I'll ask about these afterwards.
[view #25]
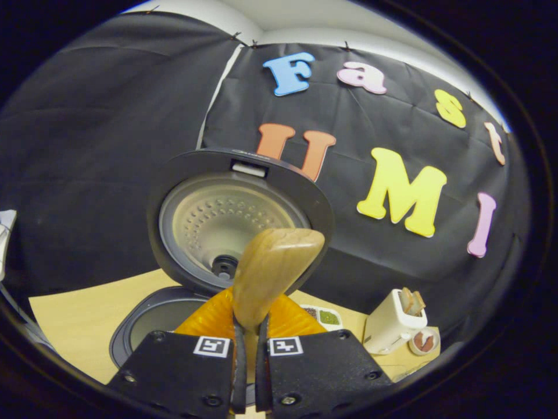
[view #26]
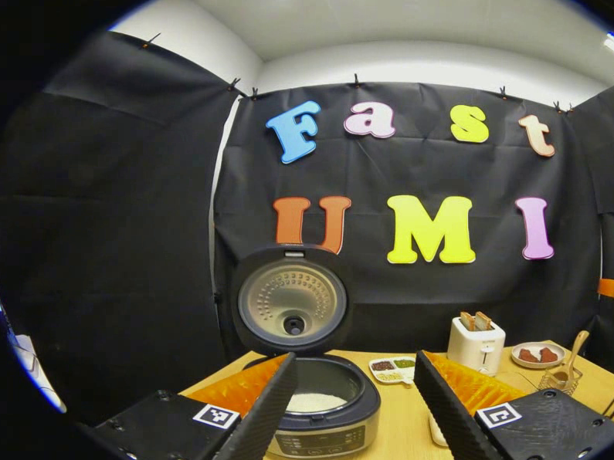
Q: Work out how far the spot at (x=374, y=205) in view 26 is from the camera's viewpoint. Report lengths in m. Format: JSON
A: {"estimate_m": 0.956}
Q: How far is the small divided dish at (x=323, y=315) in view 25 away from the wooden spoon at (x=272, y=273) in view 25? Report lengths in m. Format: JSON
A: {"estimate_m": 0.557}
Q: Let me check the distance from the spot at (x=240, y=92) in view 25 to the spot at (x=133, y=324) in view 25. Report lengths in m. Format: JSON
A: {"estimate_m": 1.020}
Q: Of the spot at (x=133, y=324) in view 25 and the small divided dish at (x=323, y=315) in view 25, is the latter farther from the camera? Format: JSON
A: {"estimate": true}
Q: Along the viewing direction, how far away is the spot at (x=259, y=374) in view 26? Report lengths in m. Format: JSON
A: {"estimate_m": 0.110}
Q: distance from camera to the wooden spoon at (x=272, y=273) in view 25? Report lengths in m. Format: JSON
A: {"estimate_m": 0.078}
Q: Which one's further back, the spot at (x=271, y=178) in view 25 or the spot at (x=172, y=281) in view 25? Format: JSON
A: {"estimate": "spot at (x=172, y=281) in view 25"}
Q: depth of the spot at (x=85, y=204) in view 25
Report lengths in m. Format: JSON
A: {"estimate_m": 0.443}
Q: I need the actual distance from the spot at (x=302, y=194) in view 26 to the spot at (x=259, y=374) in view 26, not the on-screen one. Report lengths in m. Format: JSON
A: {"estimate_m": 0.971}
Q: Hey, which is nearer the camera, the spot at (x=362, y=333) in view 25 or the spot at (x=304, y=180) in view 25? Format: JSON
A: {"estimate": "spot at (x=304, y=180) in view 25"}
